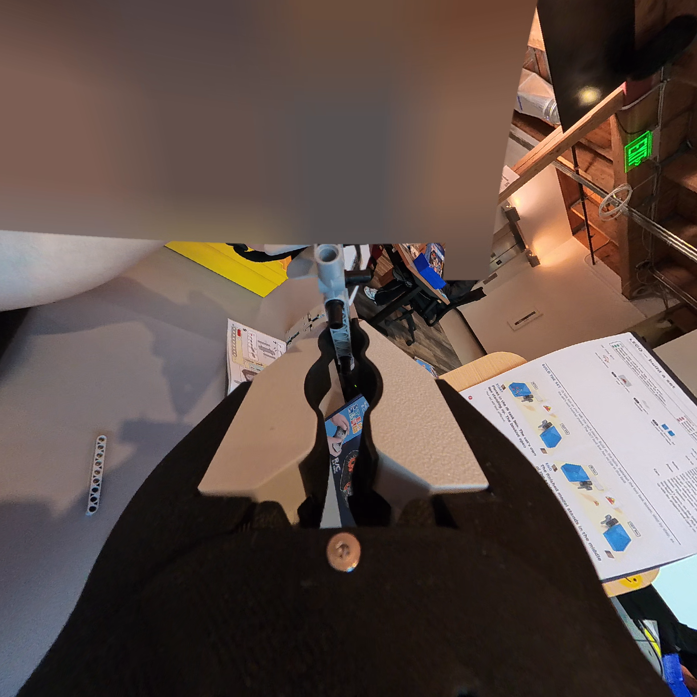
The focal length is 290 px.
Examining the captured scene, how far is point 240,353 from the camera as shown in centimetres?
49.4

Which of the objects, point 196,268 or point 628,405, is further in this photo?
point 196,268

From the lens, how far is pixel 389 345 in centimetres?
11.3

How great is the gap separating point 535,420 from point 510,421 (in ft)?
0.115

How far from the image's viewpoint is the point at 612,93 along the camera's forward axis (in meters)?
2.697

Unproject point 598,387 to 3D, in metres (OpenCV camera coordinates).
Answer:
(0.387, 0.060, 0.452)

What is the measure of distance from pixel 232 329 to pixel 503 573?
527mm

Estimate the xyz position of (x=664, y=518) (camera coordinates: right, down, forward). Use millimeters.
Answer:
(397, 213, 367)

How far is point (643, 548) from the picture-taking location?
362 millimetres

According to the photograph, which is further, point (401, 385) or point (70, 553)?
point (70, 553)

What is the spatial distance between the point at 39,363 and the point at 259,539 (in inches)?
15.16

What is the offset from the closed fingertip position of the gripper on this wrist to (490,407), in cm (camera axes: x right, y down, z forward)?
(23.7, 11.1, 33.0)

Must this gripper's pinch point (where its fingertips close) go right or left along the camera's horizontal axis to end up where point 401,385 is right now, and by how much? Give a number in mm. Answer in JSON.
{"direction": "right", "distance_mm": 18}

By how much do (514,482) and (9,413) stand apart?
1.291ft

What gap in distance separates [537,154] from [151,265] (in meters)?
3.892

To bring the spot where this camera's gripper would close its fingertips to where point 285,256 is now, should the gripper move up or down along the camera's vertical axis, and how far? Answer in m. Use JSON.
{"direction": "up", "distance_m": 0.065}

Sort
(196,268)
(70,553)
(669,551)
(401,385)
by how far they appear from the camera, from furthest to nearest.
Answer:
(196,268), (669,551), (70,553), (401,385)

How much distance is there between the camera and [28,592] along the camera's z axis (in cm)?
21.7

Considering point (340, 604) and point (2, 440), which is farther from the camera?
point (2, 440)

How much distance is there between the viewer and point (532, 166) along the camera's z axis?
9.965 feet

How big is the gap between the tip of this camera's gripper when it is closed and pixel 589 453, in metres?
0.463

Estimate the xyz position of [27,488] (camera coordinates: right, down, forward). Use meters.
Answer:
(-0.269, 0.118, 0.245)

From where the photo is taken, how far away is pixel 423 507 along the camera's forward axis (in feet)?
0.197

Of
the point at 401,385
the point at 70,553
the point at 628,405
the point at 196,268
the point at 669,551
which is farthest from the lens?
the point at 196,268

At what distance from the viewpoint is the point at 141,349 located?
38.1 centimetres

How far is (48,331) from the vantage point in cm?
31.7

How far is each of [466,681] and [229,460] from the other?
0.186ft
